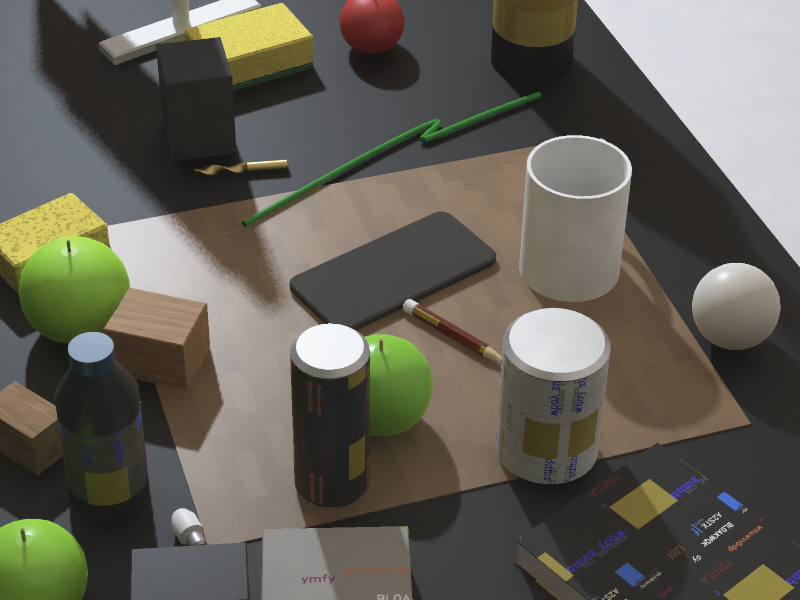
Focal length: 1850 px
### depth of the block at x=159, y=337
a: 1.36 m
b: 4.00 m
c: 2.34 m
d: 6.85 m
a

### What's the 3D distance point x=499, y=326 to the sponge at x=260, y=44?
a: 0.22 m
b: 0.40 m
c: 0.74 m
b

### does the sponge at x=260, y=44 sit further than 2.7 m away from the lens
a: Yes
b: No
b

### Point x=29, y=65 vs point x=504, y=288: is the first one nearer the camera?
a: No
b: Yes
a

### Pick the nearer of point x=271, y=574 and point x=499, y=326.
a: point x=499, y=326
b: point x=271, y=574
b

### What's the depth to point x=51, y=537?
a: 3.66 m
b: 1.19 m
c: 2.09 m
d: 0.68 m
b

